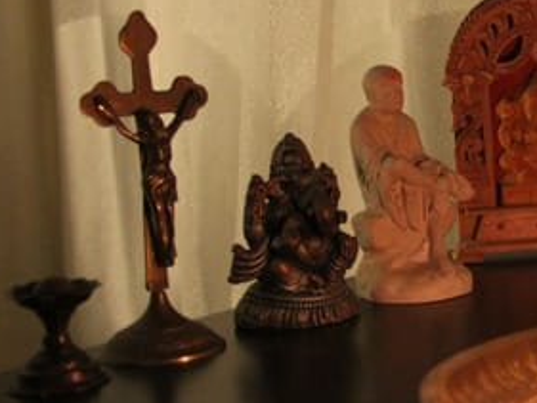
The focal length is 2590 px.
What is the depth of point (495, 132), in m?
1.426
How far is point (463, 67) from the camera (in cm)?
141.2
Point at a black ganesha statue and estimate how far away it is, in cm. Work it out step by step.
Location: (295, 245)
Edge pixels: (293, 327), (295, 136)
Size in the image = √((295 − 293)² + (327 − 136)²) = 191 px
Physical size ≈ 9.4 cm
Distance = focal length × physical size / size in the image = 2590 × 9.4 / 191 = 127.5 cm
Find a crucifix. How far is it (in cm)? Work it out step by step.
Location: (155, 199)
Edge pixels: (136, 12), (167, 363)
Size in the image = √((167 − 136)² + (363 − 12)²) = 352 px
Physical size ≈ 16.7 cm
Distance = focal length × physical size / size in the image = 2590 × 16.7 / 352 = 122.9 cm
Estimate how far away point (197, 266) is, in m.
1.535
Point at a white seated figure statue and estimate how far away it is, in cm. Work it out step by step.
Location: (402, 203)
Edge pixels: (379, 65), (419, 302)
Size in the image = √((419 − 379)² + (302 − 65)²) = 240 px
Physical size ≈ 12.4 cm
Distance = focal length × physical size / size in the image = 2590 × 12.4 / 240 = 133.8 cm
